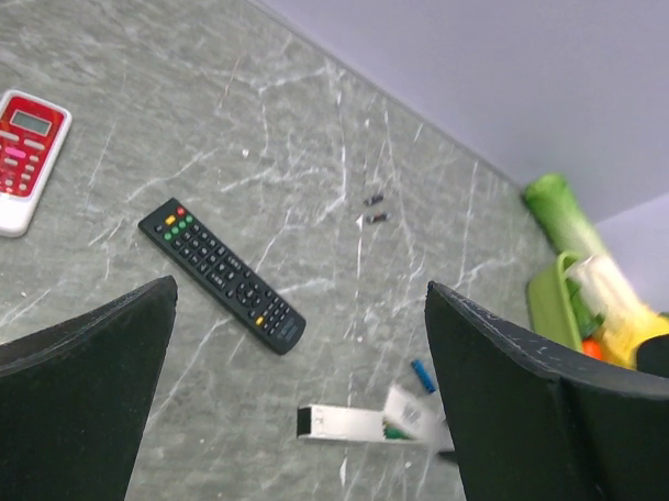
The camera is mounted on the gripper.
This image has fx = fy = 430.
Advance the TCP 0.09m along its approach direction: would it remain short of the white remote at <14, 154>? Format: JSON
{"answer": true}

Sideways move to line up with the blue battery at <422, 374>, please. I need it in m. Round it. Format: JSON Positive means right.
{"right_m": 0.13}

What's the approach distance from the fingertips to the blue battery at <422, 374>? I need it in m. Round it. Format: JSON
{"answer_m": 0.13}

